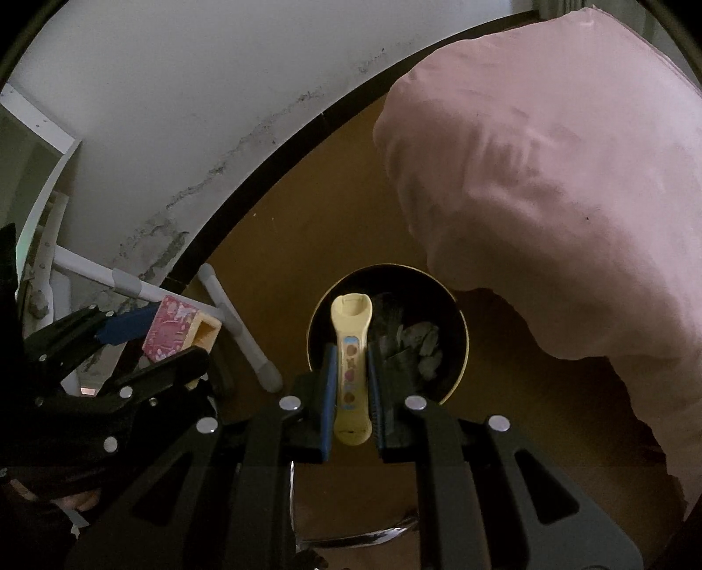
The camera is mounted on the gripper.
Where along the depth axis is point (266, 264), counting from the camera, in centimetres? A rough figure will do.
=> The camera sees point (266, 264) at a depth of 76 centimetres.
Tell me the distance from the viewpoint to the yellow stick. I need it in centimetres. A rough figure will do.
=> By my estimate, the yellow stick is 11 centimetres from the camera.
